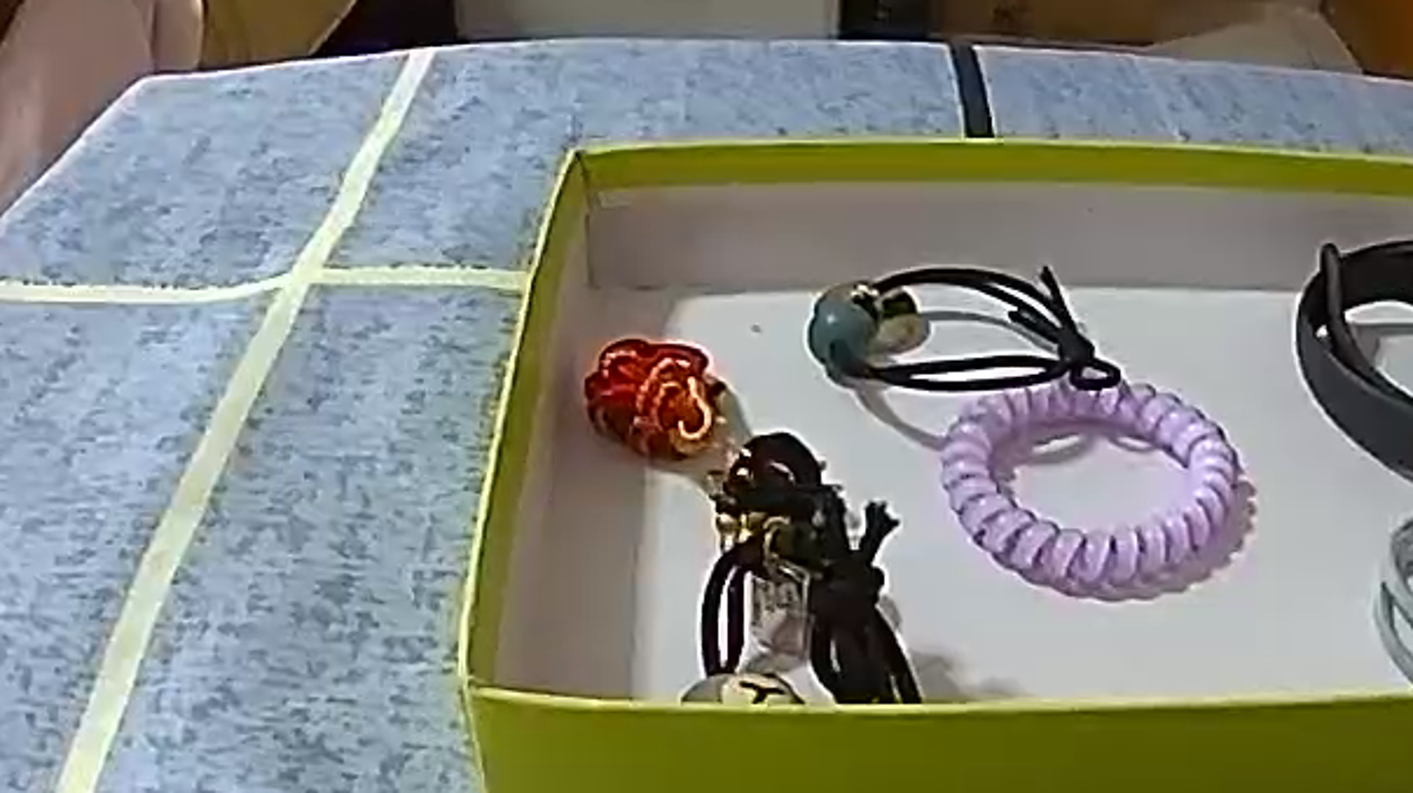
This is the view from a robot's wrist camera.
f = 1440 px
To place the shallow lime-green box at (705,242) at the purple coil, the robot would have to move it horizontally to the right in the image.
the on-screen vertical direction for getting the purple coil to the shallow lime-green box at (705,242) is up
